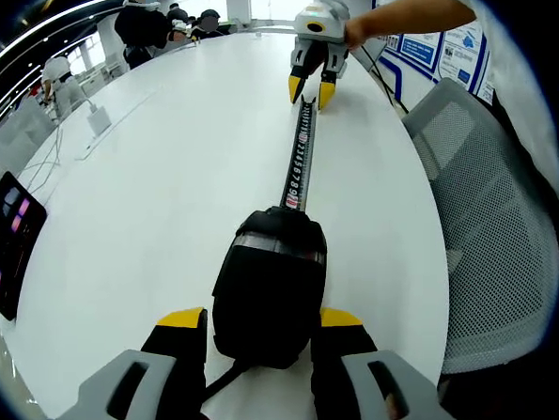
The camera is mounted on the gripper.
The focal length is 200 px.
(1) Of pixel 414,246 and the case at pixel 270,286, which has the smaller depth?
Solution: Closer: the case at pixel 270,286
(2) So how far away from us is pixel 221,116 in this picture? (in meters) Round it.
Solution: About 0.28 meters.
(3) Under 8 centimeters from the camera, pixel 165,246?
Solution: No
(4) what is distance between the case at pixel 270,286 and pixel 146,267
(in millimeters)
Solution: Roughly 142 millimeters.
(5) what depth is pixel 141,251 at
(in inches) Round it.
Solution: The camera is 6 inches from pixel 141,251.
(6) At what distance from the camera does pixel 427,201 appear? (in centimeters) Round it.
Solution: Approximately 21 centimeters.
